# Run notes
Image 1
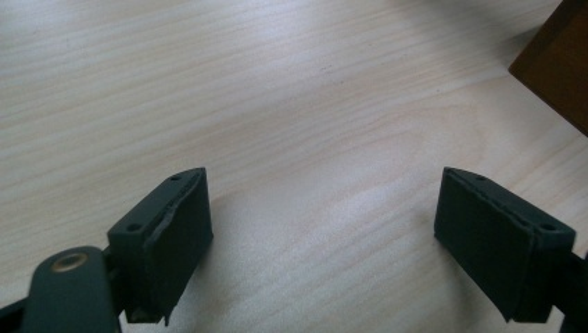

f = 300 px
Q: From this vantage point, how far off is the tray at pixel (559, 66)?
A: roughly 4.9in
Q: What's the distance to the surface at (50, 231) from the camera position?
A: roughly 4.1in
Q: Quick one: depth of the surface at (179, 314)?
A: roughly 3.5in
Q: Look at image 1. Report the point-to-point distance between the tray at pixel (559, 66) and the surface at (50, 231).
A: roughly 8.1in
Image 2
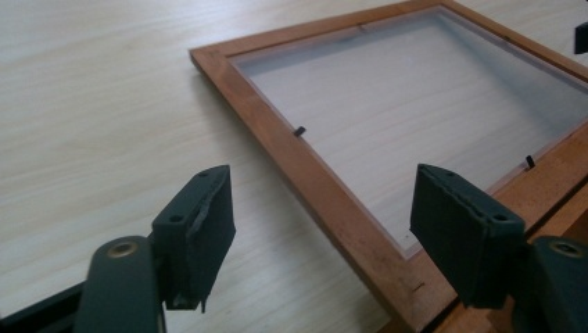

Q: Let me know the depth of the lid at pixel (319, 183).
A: roughly 5.8in
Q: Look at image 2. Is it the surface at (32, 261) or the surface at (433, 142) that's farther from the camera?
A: the surface at (433, 142)
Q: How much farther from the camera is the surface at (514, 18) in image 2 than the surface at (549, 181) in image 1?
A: 9.0in
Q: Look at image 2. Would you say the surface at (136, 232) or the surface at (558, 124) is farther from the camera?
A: the surface at (558, 124)
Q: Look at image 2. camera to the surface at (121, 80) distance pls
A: roughly 7.4in
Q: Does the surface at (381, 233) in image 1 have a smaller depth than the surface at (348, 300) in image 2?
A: yes
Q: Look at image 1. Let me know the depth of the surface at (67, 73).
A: roughly 5.5in
